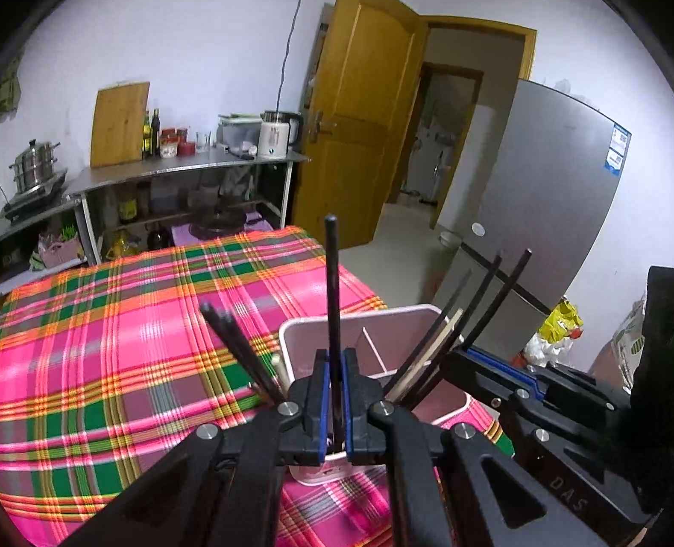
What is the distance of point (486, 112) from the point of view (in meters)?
1.97

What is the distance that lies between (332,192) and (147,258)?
4.440 feet

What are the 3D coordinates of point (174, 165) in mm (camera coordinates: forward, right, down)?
(913, -698, -481)

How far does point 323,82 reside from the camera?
3.680 ft

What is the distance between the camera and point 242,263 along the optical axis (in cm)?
46.5

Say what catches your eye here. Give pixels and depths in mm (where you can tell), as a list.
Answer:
- black chopstick [332,273]
- grey fridge [551,200]: 664 mm
- pink utensil holder [295,333]: 189 mm
- plaid tablecloth [124,337]: 260 mm

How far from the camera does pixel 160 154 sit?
1016 millimetres

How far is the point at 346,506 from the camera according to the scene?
17.6 centimetres

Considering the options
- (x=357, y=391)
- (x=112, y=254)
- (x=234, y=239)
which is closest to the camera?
(x=357, y=391)

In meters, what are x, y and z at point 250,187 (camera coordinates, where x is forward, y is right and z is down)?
(1.458, -0.513, -0.522)

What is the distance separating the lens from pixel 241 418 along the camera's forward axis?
0.23 m

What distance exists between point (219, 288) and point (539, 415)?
423 mm

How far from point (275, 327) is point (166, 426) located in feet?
0.65

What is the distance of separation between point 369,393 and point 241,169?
1.52 m

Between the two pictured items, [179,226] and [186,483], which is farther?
[179,226]

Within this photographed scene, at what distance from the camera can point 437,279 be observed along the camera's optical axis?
6.513 ft

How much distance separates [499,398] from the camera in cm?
9.2

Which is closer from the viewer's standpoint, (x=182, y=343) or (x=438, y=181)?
(x=182, y=343)
